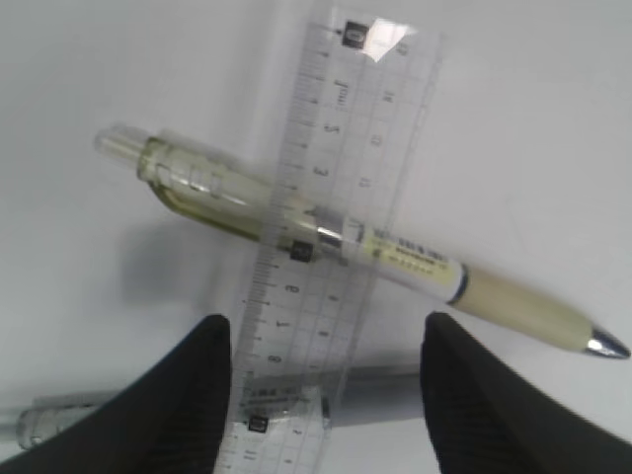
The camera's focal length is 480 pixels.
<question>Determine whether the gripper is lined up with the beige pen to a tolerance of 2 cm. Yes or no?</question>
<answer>no</answer>
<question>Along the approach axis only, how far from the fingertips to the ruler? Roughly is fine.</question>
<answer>approx. 2 cm</answer>
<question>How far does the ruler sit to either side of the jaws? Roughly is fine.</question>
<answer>1 cm to the right</answer>
